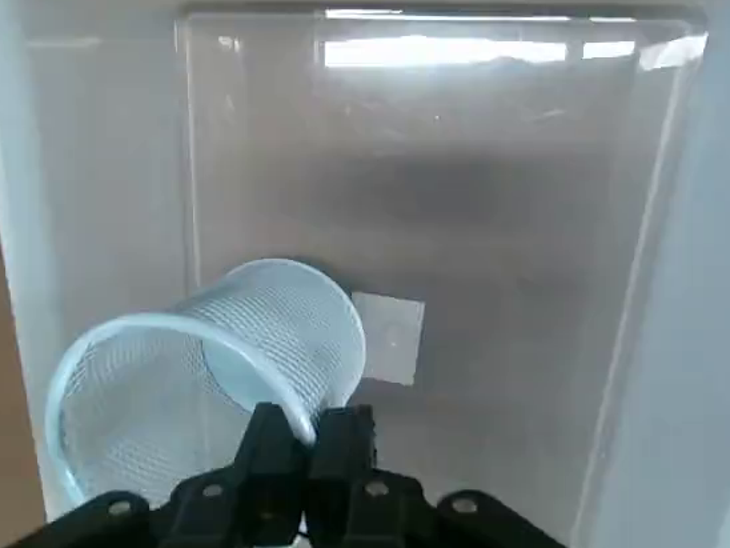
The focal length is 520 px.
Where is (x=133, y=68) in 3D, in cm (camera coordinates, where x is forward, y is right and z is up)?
(22.4, -10.3, 9.2)

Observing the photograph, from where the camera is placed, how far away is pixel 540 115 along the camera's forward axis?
0.708 feet

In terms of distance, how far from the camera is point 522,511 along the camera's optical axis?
274 millimetres

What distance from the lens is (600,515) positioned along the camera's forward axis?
0.267 m

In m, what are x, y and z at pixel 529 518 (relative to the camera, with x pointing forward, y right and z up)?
(0.275, 0.087, -0.129)

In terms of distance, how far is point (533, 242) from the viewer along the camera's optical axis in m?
0.232

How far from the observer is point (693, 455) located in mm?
249

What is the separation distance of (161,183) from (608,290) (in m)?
0.213

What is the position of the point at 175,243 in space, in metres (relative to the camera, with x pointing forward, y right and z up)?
(0.255, -0.096, 0.015)

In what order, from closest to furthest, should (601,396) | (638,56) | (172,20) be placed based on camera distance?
(638,56), (172,20), (601,396)

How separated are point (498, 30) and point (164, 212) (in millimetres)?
172

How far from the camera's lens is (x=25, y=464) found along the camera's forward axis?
327 millimetres

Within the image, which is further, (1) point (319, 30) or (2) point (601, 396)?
(2) point (601, 396)

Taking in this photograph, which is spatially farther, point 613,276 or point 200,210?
point 200,210

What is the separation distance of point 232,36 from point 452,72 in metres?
0.098

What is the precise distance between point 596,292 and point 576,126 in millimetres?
74

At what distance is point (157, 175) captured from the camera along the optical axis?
24.3 centimetres

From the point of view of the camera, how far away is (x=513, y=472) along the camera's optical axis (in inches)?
10.54

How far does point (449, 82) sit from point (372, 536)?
0.185 metres

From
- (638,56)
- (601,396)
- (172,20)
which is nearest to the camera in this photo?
(638,56)

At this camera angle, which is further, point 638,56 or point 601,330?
point 601,330

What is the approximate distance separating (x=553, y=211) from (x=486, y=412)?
4.11 inches

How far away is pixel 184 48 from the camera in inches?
9.08
